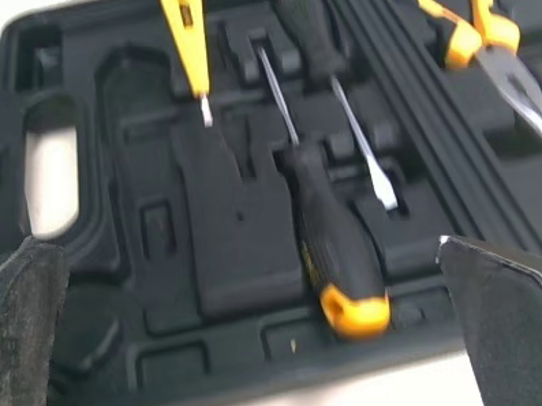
Which one is deeper in the image, the spot at (56, 94) or the spot at (284, 288)? Format: JSON
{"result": "spot at (56, 94)"}
Which is at less depth: the spot at (541, 101) or the spot at (139, 376)? Format: JSON
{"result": "spot at (139, 376)"}
From where this photo was taken, how far away is the spot at (210, 198)? Measure in cm. Format: JSON
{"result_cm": 21.9}
I need to know: is the spot at (492, 128) over 12 cm from the camera? Format: JSON
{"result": true}
how far apart the spot at (492, 128) and the spot at (56, 94)
Measure in cm. Format: JSON
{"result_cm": 20.0}
Distance of the spot at (483, 356) from the lens? Measure in cm. Format: JSON
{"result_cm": 8.9}
